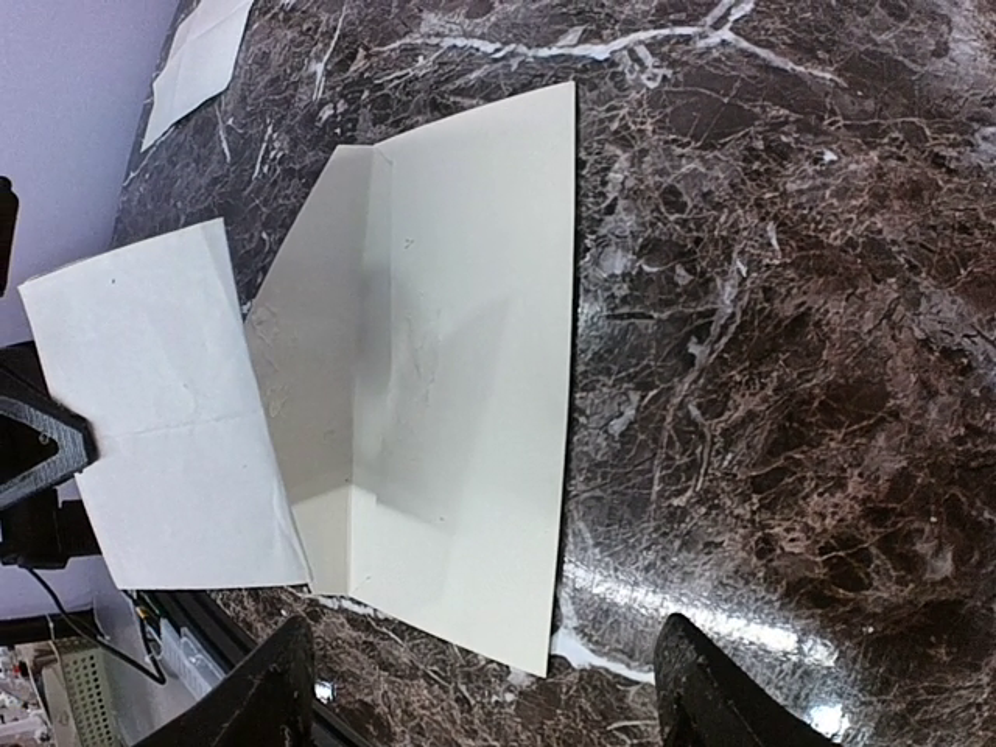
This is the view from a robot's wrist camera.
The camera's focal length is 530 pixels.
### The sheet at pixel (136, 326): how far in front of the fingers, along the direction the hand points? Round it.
About 8 cm along the axis.

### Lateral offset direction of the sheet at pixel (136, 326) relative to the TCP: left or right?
Left!

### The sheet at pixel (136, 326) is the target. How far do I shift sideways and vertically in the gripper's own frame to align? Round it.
Move 11 cm to the left and 4 cm up.

